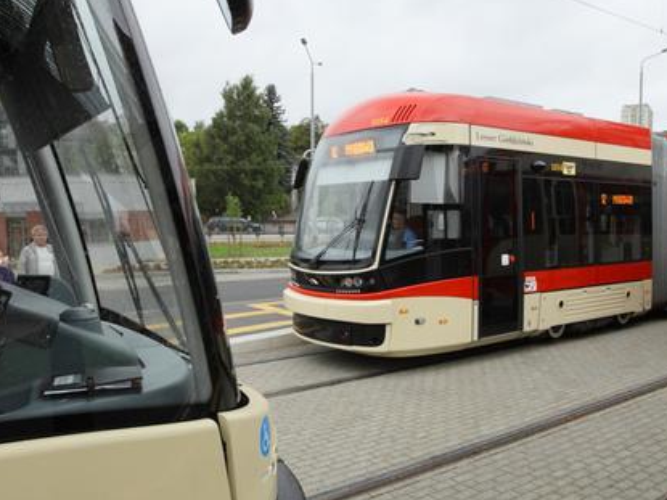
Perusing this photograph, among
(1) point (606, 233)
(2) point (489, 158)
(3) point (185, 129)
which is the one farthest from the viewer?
(3) point (185, 129)

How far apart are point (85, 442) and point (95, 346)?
28 cm

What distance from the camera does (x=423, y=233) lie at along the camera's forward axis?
7.12m

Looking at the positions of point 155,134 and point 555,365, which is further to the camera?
point 555,365

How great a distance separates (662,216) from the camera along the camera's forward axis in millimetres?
10350

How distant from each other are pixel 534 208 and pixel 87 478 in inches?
296

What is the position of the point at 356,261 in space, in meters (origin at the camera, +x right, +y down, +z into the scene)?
(0.26, 0.13, 7.08)

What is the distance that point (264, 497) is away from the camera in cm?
171

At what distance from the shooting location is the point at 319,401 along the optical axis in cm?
608

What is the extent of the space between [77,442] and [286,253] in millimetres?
30800

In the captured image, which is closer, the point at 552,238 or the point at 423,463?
the point at 423,463

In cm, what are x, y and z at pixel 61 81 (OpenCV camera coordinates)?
(-69, -43, 169)

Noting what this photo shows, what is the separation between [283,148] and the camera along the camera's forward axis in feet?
253

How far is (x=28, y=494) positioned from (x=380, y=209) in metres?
5.93

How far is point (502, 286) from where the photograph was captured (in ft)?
25.4

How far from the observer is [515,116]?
7.91 m

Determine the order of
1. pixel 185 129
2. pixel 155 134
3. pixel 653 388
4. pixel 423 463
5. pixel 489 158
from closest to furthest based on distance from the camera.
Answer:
pixel 155 134 → pixel 423 463 → pixel 653 388 → pixel 489 158 → pixel 185 129

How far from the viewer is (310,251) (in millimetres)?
7732

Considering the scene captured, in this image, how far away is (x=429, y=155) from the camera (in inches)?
285

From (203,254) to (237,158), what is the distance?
4868 centimetres

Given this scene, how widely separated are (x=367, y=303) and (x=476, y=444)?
8.09ft

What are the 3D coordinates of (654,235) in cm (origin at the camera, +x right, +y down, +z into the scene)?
(536, -24, 1023)
